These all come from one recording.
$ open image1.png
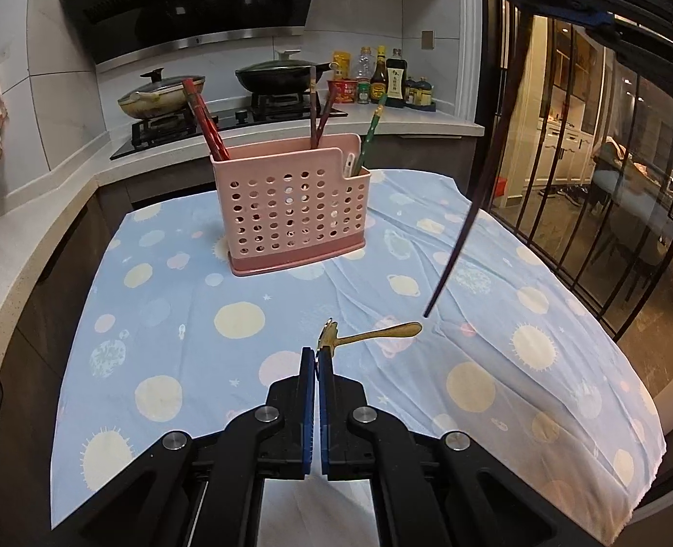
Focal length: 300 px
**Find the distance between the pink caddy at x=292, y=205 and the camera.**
Its depth is about 325 millimeters.

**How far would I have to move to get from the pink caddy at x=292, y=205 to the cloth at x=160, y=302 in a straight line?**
That's roughly 193 millimeters.

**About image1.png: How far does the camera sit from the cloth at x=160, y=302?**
Estimated at 309 millimeters.

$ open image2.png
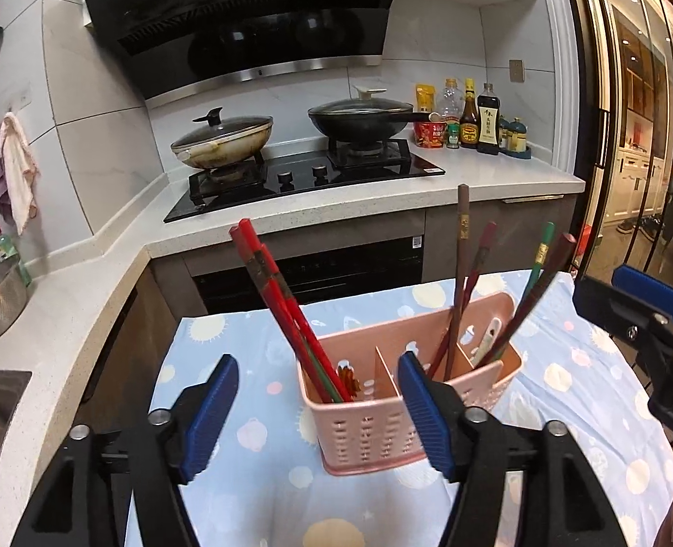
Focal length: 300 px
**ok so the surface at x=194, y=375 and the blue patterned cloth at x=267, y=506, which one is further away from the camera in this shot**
Farther: the surface at x=194, y=375

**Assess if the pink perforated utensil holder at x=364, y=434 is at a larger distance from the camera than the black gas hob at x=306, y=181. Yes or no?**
no

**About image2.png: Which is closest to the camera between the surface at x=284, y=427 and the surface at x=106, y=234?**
The surface at x=284, y=427 is closest.

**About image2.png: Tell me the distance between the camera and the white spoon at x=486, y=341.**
Maybe 255 millimeters.

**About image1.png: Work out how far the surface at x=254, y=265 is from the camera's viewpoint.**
Its depth is about 356 millimeters.

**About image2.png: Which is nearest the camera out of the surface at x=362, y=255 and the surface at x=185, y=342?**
Should be the surface at x=185, y=342.

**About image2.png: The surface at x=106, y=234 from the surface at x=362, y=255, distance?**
Around 666 millimeters.

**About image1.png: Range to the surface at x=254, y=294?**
It's 331 millimeters away.

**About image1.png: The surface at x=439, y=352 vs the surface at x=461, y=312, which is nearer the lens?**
Looks like the surface at x=439, y=352.

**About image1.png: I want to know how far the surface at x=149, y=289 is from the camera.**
Somewhere near 325 millimeters.

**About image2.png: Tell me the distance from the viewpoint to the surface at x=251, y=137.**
733 millimeters or so.

